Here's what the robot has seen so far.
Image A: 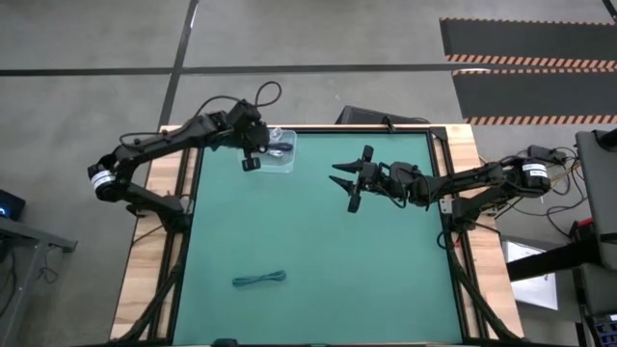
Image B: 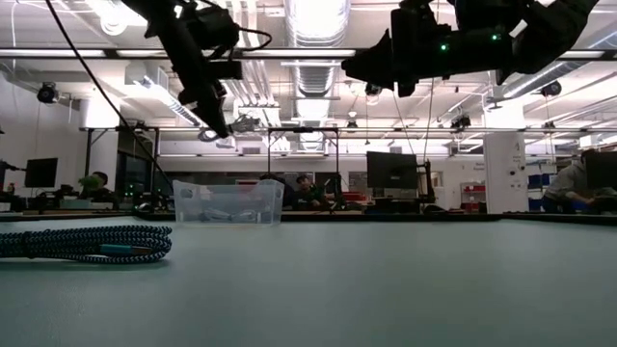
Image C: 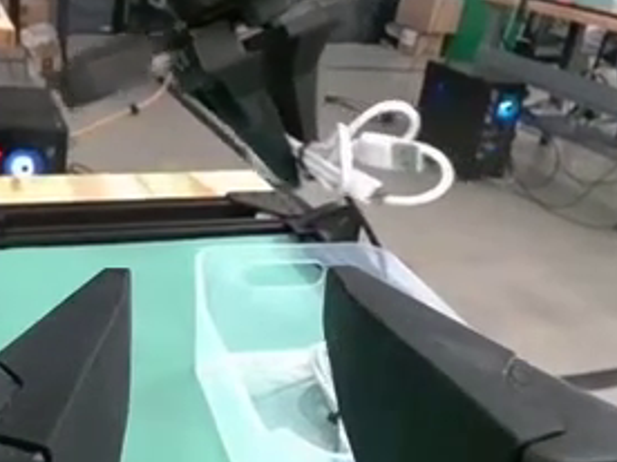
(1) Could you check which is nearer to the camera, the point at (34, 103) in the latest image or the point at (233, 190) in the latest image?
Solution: The point at (233, 190) in the latest image.
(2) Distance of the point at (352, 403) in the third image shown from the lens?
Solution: 9.9 centimetres.
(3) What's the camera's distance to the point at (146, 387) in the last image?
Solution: 43.5 centimetres.
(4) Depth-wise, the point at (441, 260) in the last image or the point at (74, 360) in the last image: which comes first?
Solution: The point at (74, 360) in the last image.
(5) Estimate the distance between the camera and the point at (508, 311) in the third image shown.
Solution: 235.1 centimetres.
